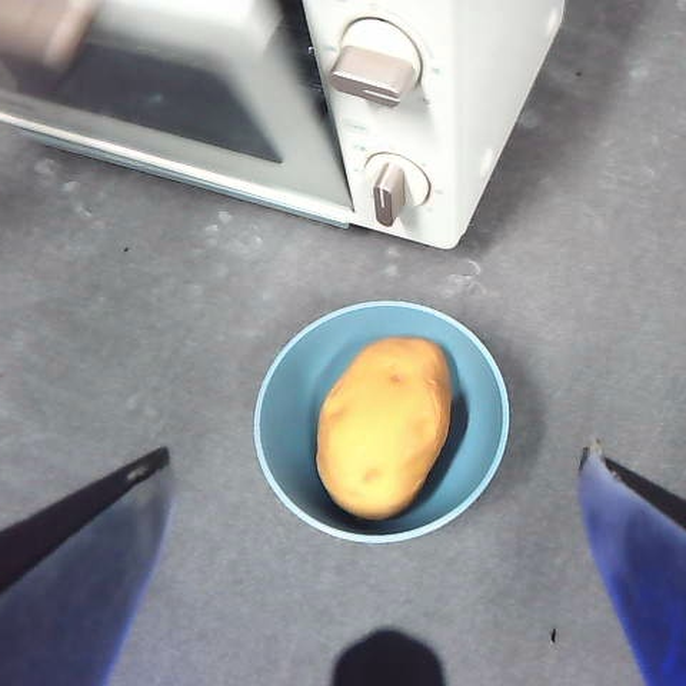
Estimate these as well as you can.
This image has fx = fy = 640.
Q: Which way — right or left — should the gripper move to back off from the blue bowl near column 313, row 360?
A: Right.
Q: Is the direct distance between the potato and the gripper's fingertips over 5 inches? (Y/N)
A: Y.
